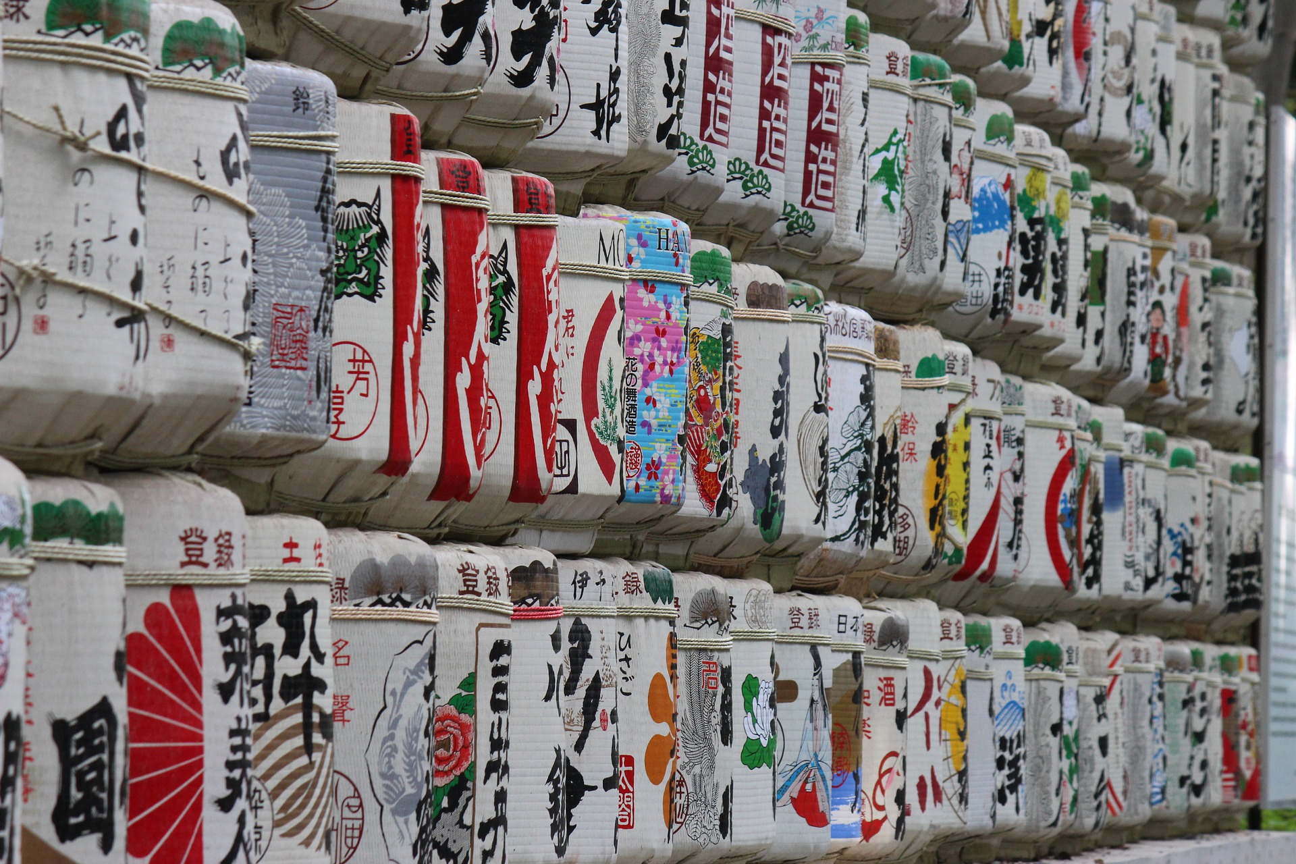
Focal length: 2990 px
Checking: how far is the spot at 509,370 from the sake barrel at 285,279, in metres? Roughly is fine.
0.57
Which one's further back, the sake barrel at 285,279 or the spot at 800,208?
spot at 800,208
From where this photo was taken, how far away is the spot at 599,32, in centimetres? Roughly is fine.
466
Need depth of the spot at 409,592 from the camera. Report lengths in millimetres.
4140
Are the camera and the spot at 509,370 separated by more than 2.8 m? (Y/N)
Y
